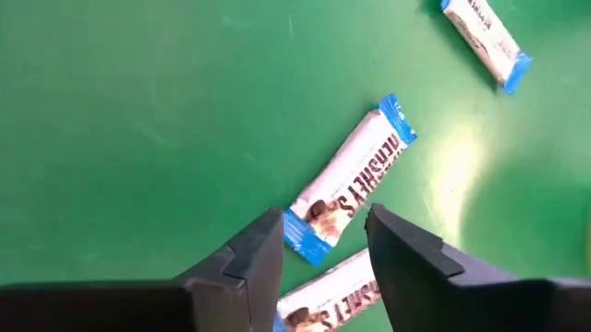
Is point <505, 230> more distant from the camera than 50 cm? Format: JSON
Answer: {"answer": false}
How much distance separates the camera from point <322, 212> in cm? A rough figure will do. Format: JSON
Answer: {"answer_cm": 15}
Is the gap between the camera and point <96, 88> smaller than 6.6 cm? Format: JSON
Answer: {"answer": false}
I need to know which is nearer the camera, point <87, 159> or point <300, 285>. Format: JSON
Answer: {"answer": "point <87, 159>"}
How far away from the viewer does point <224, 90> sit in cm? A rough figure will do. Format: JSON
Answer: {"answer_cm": 13}
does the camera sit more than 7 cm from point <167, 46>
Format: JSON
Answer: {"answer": true}
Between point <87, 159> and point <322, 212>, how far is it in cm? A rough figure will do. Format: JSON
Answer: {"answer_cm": 10}
